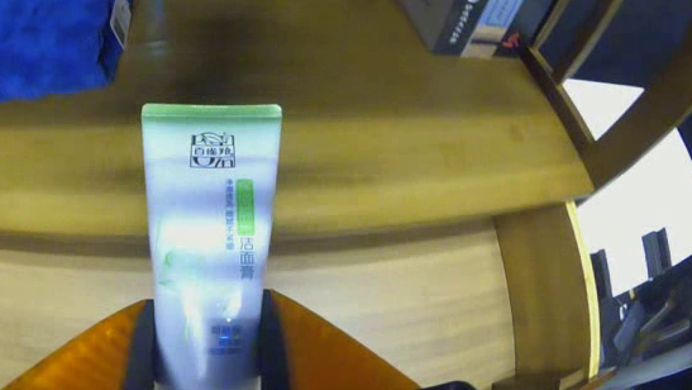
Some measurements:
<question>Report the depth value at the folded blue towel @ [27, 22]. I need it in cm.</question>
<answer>18.2</answer>
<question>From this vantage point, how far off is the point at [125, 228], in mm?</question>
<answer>202</answer>
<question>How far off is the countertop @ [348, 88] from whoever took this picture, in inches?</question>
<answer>11.0</answer>
